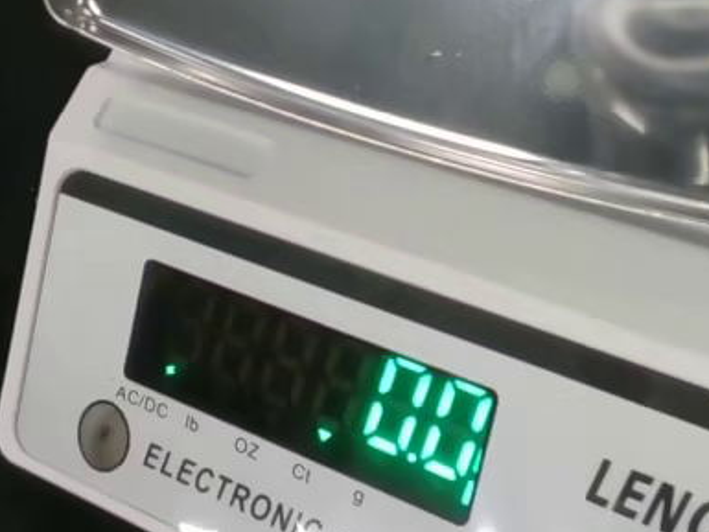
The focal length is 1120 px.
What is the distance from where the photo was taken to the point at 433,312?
0.200 m

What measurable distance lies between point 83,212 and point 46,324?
26 mm

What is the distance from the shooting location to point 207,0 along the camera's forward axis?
8.31 inches

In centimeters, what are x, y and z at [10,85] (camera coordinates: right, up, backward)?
(-9.5, 5.0, -31.0)

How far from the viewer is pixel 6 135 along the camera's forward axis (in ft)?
0.998

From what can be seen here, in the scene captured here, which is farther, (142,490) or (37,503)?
(37,503)

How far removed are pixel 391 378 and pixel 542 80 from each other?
0.060 m

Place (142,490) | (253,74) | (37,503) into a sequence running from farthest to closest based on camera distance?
(37,503) > (142,490) > (253,74)

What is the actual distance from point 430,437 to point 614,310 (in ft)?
0.133

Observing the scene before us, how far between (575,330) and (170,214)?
0.273 feet

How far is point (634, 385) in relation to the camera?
186 millimetres

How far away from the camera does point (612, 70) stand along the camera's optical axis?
0.191 meters

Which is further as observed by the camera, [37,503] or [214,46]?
[37,503]

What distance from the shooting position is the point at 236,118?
221mm

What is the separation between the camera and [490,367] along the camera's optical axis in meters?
0.196

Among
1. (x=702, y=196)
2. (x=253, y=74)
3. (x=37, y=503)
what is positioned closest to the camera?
(x=702, y=196)

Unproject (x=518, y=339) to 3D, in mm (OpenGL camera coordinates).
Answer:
(28, -13, -194)

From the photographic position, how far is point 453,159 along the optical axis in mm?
196

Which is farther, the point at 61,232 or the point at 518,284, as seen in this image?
the point at 61,232

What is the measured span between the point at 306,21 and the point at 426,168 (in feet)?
0.115

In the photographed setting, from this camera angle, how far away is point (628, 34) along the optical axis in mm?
192

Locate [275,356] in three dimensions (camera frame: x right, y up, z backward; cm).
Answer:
(-1.5, -1.7, -21.5)

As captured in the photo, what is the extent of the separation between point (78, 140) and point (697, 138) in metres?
0.122
